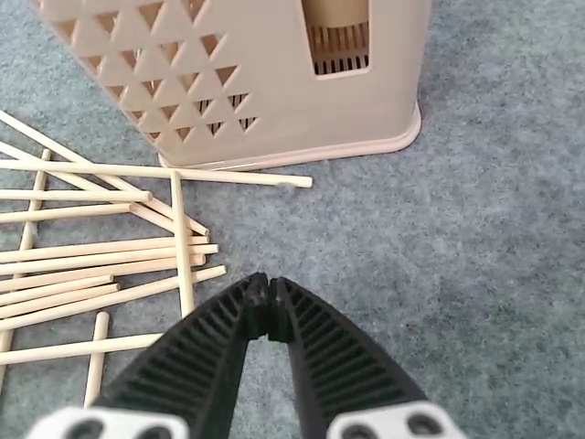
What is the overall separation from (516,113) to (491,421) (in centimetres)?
14.7

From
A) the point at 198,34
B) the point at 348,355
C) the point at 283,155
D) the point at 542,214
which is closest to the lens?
the point at 348,355

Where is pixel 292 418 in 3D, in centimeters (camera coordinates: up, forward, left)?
(-8.0, 16.6, 0.3)

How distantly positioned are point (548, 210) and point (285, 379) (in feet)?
0.454

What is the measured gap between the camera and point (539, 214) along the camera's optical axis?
0.186 meters

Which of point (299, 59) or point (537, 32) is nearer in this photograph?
point (299, 59)

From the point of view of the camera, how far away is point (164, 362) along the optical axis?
9.0 centimetres

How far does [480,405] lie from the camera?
0.515 ft

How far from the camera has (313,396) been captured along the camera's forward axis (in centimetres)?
8.4

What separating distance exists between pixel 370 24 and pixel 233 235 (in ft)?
0.375

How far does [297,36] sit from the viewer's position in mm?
152

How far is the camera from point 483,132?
21.1 cm

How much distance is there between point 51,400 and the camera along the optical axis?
18.5 cm

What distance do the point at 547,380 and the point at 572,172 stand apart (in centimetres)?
9.7

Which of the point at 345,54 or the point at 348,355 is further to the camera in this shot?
the point at 345,54

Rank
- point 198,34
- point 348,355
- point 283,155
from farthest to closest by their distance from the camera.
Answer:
point 283,155
point 198,34
point 348,355

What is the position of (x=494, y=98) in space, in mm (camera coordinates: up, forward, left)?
(64, 219, -102)

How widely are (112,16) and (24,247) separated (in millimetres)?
143

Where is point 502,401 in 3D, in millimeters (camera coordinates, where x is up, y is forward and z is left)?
(-69, 156, -76)

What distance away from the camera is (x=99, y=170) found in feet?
0.749

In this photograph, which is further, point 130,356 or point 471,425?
point 130,356

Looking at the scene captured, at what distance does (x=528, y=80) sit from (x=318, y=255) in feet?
0.484

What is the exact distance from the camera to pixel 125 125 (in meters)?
0.255
